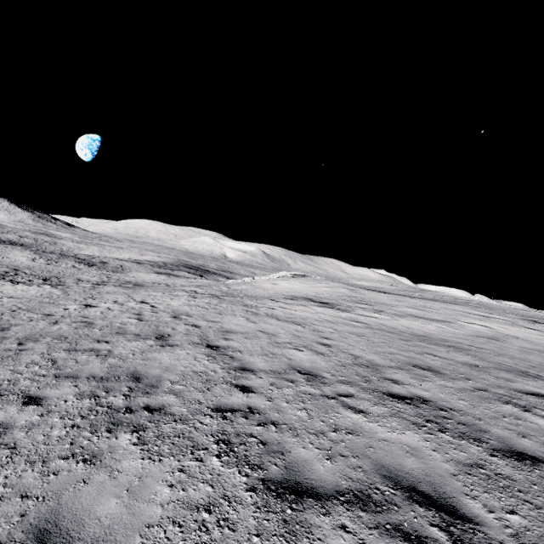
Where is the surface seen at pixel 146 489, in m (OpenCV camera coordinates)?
(-1.56, 2.70, 3.38)

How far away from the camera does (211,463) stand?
3891mm

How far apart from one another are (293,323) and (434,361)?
251 inches

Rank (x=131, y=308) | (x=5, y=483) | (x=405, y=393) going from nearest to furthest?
(x=5, y=483)
(x=405, y=393)
(x=131, y=308)

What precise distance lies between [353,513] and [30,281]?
119 feet

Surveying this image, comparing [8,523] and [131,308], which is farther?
[131,308]

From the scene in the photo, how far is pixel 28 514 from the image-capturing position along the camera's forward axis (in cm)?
295

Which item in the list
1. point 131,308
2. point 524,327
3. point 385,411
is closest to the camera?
point 385,411

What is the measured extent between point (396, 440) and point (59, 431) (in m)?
5.62

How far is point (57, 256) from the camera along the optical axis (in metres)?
50.6

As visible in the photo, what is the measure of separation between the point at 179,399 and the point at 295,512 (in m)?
3.28

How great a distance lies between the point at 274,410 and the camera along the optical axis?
17.9ft

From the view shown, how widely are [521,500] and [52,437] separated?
6.80 m

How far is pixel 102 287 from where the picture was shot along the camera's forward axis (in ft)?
89.1

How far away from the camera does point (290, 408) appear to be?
560 cm

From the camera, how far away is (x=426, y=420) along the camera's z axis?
18.1 feet

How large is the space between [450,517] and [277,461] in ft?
7.25

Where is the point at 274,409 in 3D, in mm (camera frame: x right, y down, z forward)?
(43, 2786, 5520)

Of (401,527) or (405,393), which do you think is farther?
(405,393)

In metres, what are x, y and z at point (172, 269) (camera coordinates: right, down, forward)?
(-24.51, -0.73, 66.75)

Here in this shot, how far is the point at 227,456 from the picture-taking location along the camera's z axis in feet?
13.3

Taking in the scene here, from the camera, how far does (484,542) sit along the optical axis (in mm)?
2996

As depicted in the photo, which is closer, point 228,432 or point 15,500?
point 15,500
